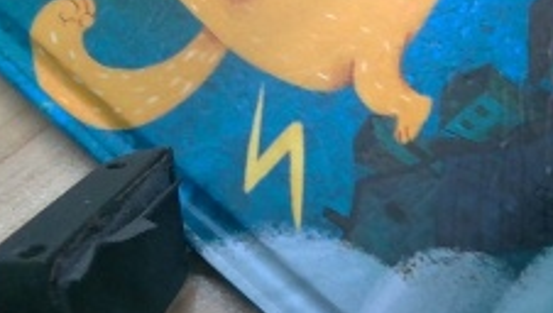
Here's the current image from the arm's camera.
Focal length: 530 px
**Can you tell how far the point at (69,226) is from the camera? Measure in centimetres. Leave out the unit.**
6.9

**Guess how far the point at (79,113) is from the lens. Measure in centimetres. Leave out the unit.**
11.0

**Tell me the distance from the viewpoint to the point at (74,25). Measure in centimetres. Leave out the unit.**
11.4

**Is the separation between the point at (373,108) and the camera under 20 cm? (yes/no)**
yes

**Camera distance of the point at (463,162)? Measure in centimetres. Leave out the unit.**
10.0

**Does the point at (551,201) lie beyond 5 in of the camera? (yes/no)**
no

